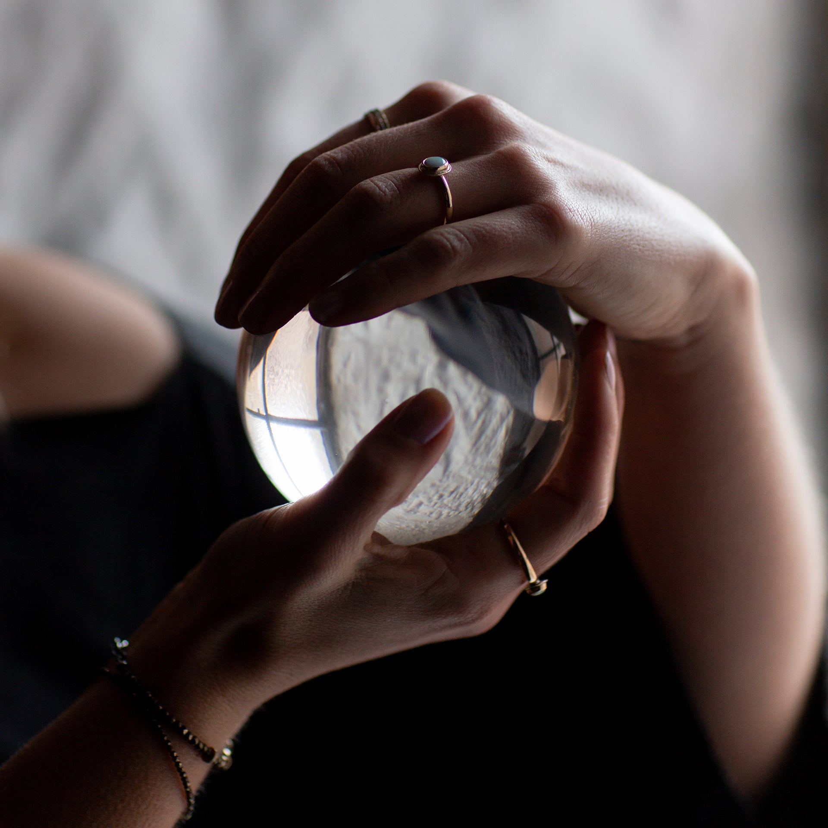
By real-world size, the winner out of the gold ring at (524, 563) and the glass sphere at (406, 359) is the glass sphere.
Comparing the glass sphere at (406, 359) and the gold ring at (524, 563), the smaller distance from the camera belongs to the glass sphere.
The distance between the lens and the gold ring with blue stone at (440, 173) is 27.1 centimetres.
